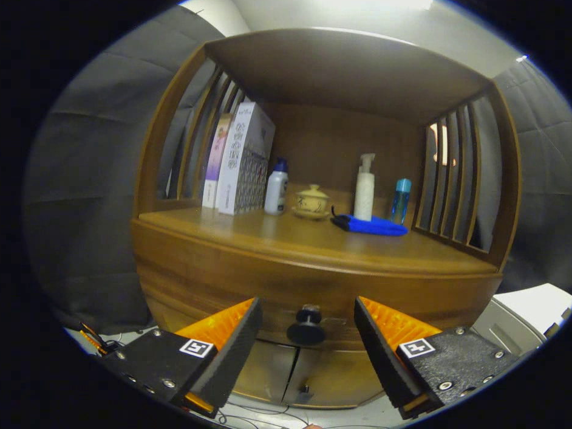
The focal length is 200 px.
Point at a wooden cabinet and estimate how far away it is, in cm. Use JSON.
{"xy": [314, 259], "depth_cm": 19.5}
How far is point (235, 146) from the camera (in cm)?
32.0
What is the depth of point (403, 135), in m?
0.49
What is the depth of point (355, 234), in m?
0.34
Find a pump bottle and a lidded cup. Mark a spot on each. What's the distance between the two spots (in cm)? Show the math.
Pump bottle: pixel (364, 189), depth ≈ 43.8 cm
Lidded cup: pixel (311, 201), depth ≈ 41.1 cm
Difference in the image plane ≈ 12.6 cm
Depth difference = 43.8 - 41.1 = 2.7 cm
Distance = sqrt(difference in the image plane^2 + depth difference^2) = sqrt(12.6^2 + 2.7^2) = 12.9 cm
